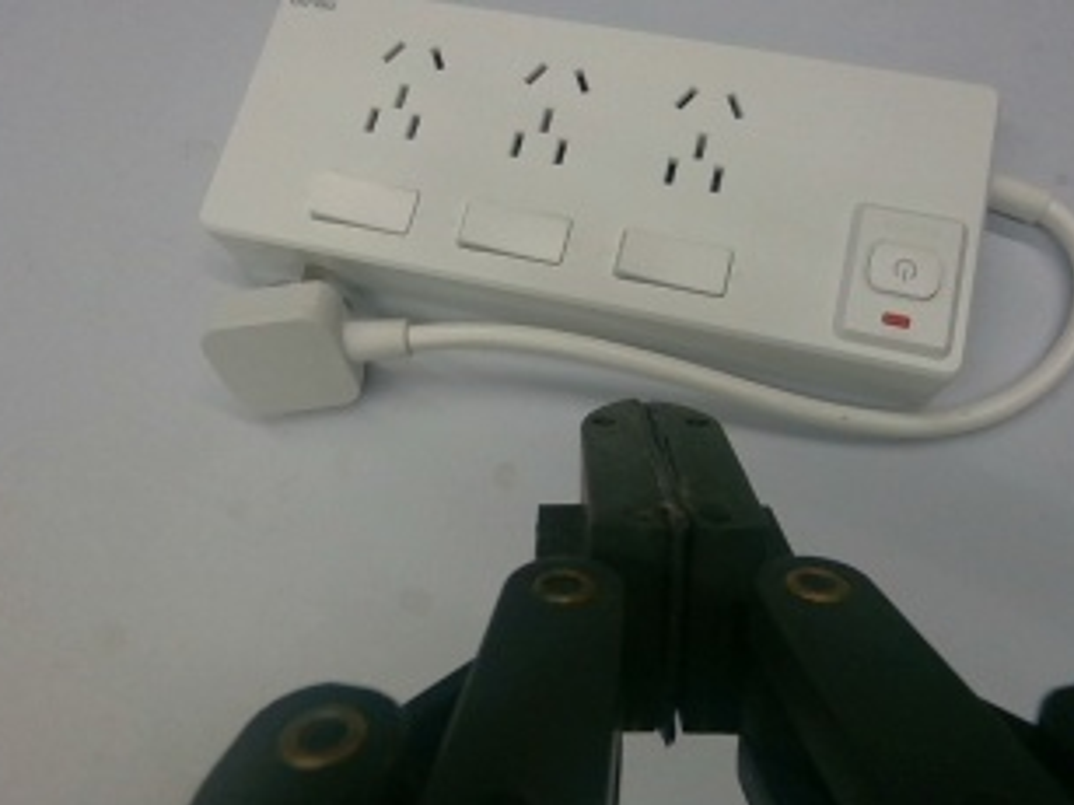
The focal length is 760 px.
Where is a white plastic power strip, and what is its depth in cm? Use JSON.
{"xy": [704, 201], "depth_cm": 20.5}
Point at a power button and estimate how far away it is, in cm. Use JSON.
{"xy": [904, 271], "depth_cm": 19.3}
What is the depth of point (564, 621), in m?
0.068
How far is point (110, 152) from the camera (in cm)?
25.7
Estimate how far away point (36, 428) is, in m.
0.235
